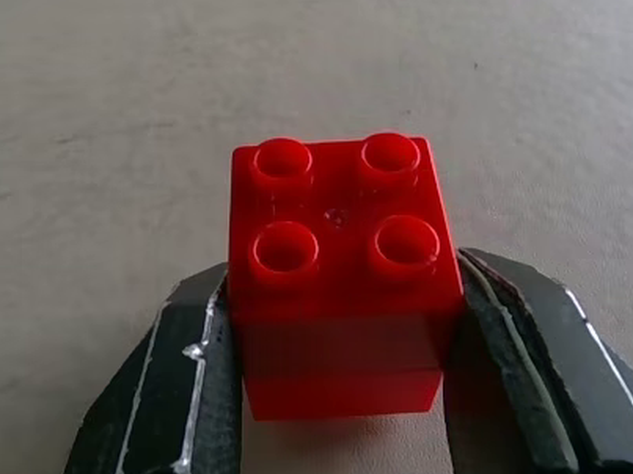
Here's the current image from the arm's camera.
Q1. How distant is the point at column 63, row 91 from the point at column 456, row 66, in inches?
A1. 4.2 in

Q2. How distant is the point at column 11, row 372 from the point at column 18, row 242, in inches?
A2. 1.2 in

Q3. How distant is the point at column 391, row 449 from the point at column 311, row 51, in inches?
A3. 4.4 in

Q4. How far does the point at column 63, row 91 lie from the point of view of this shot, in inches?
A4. 6.4 in

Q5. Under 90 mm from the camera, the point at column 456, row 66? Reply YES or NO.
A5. NO

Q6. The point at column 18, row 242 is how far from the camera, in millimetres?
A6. 131 mm

